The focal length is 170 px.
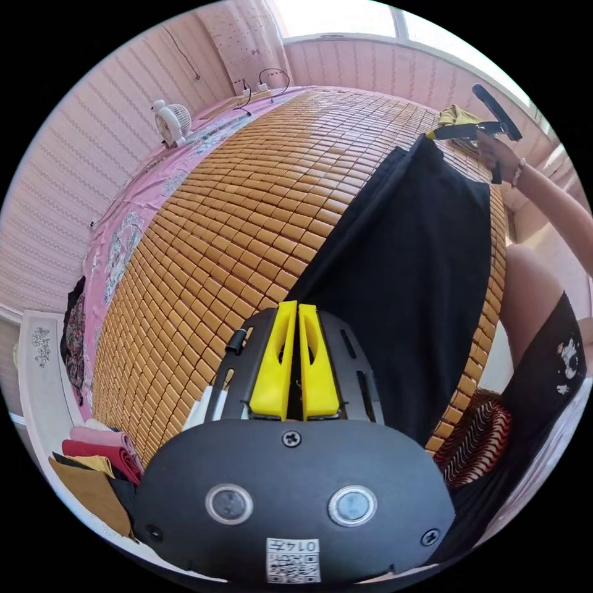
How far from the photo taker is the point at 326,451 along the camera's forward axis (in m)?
0.04

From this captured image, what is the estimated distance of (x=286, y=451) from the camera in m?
0.04

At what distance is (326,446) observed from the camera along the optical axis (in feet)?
0.14

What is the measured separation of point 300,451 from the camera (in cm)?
4.2

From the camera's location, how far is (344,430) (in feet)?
0.15

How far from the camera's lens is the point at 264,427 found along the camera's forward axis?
0.158 feet
